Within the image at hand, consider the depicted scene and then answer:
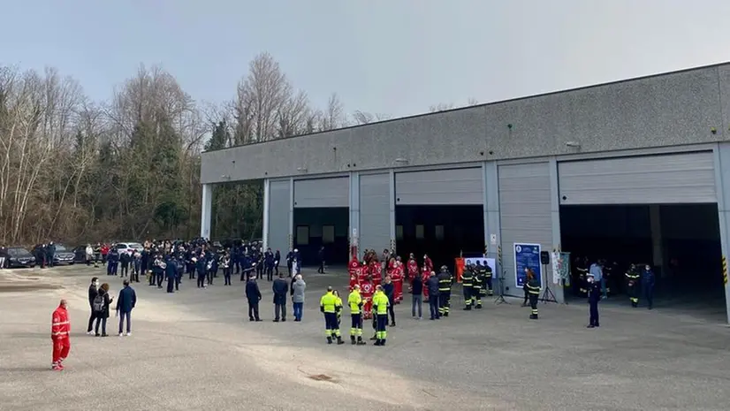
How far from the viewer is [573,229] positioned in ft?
96.9

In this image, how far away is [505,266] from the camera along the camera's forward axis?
19438 mm

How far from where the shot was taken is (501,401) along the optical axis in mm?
7512

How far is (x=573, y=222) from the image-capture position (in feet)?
96.1

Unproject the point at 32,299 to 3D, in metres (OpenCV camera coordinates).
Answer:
(-13.37, 3.76, 18.73)

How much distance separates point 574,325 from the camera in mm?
13781

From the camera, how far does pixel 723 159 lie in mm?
14547

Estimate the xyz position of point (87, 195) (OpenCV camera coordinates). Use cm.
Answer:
(-2837, -99, 4759)

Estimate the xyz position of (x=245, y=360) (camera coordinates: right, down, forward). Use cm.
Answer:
(-257, 332, 1000)

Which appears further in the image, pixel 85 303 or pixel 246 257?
pixel 246 257

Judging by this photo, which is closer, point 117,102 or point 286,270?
point 286,270

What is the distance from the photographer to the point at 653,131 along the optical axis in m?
15.8

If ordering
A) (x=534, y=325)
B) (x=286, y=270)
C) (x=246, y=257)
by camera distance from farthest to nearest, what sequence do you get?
1. (x=286, y=270)
2. (x=246, y=257)
3. (x=534, y=325)

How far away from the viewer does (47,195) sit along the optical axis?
142 feet

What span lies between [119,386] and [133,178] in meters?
45.4

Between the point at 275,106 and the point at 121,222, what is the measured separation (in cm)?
2115

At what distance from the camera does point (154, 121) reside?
53.6m

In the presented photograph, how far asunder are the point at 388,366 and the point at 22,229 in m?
43.6

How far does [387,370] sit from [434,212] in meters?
22.5

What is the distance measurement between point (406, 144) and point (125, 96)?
45328 mm

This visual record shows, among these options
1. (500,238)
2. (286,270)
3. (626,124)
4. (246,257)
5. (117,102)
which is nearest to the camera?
(626,124)

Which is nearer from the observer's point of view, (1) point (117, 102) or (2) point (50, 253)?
(2) point (50, 253)

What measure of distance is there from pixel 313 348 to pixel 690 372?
792cm
